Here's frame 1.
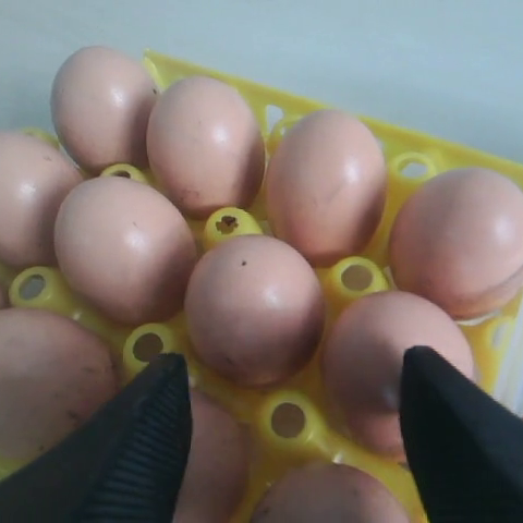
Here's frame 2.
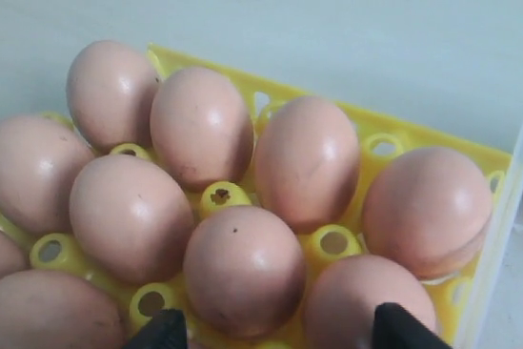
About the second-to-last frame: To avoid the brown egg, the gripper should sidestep left.
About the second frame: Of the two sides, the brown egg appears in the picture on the right.
